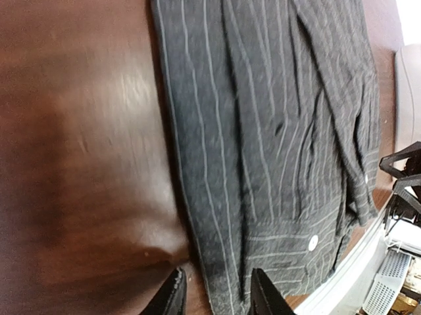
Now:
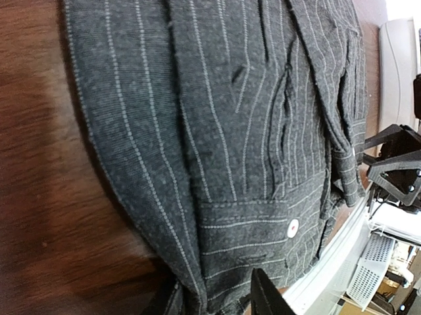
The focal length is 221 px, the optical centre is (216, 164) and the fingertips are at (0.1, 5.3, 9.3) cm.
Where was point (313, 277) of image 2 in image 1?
[330, 289]
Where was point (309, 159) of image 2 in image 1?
[328, 187]
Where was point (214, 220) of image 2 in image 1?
[257, 234]
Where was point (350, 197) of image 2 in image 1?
[362, 218]
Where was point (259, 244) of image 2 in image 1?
[286, 253]
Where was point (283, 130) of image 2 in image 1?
[309, 167]
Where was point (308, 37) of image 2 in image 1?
[330, 90]
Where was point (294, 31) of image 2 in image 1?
[320, 85]
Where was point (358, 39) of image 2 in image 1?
[373, 78]
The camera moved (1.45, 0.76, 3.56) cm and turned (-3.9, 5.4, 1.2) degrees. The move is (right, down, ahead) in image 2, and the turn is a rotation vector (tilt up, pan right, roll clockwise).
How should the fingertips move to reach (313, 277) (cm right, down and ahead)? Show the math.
Same point in image 1: (330, 289)
Lens distortion: too large to triangulate
Depth ~ 24.6 cm
Right of the camera ~ 12.8 cm
Down from the camera ~ 15.0 cm
From the fingertips = (right, down, depth) - fingertips = (12.8, 15.0, 24.6) - (0.1, 5.3, 9.3) = (12.7, 9.7, 15.3) cm
Is that point where the fingertips would close? no
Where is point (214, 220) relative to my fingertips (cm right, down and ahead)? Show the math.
Same point in image 1: (257, 234)
Lens distortion: too large to triangulate
Depth ~ 8.4 cm
Right of the camera = (x - centre x) * depth / focal length = (214 - 216) * 8.4 / 221 = -0.1 cm
Down from the camera = (y - centre y) * depth / focal length = (220 - 164) * 8.4 / 221 = 2.1 cm
From the fingertips = (right, down, depth) - fingertips = (-0.1, 2.1, 8.4) - (0.1, 5.3, 9.3) = (-0.2, -3.2, -0.9) cm
Is that point where the fingertips would close? no
